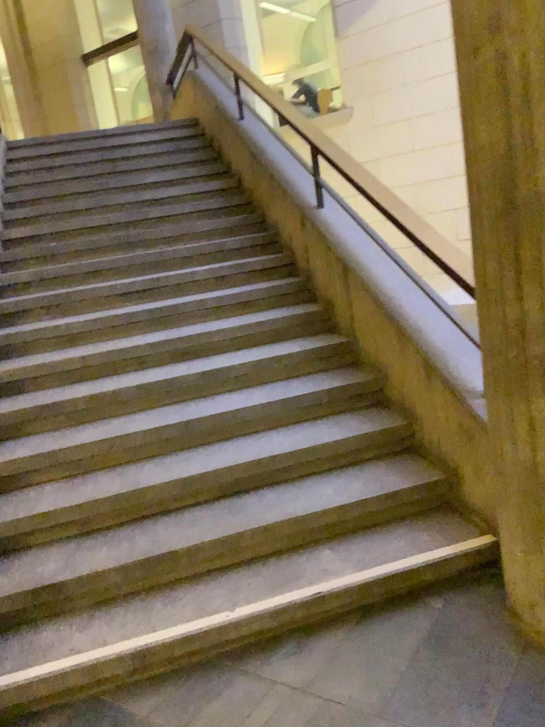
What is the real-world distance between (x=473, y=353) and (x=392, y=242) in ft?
2.29

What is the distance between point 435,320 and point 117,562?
1.73 m

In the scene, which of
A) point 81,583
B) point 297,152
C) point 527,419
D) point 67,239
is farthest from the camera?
point 67,239

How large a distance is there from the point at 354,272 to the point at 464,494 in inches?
54.0

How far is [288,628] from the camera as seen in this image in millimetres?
2298

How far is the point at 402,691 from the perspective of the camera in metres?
1.94

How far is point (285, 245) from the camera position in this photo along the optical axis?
437 cm

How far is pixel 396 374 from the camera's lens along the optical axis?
3088 millimetres

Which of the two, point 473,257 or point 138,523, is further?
point 138,523

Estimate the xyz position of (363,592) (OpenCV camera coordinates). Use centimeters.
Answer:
(33, 85, 234)

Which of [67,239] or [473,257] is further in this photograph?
[67,239]

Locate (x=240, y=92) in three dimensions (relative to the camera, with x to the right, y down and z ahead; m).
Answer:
(-0.24, -2.05, 4.81)

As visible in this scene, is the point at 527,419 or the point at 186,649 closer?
the point at 527,419

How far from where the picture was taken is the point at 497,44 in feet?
5.47

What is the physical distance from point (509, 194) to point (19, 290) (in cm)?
338

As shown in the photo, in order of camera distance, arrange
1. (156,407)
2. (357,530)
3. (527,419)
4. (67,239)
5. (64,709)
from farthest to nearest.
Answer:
(67,239)
(156,407)
(357,530)
(64,709)
(527,419)

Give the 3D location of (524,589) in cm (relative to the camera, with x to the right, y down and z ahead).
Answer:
(81, 73, 204)

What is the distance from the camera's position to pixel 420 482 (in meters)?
2.76

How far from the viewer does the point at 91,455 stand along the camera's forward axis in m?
3.03

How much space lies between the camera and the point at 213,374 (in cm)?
347

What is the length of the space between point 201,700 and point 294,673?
1.02ft

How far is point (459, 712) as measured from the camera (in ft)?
5.98

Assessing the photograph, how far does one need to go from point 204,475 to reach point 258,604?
690 millimetres
